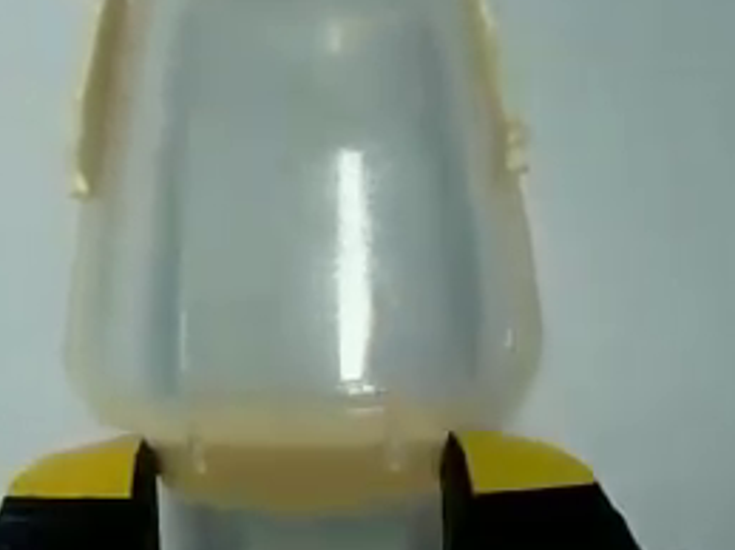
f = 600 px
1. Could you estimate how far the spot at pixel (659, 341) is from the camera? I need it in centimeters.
20.2 cm
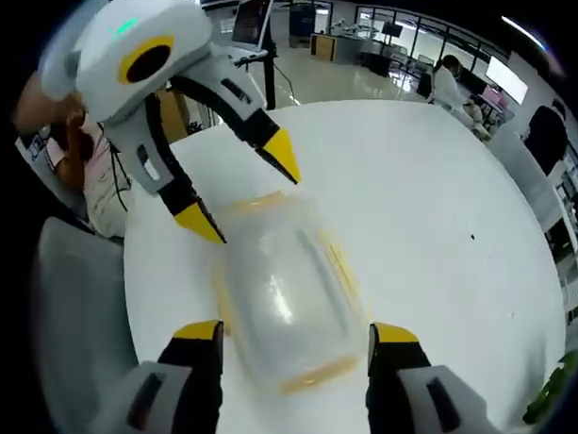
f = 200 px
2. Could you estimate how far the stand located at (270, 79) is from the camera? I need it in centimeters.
61.4 cm
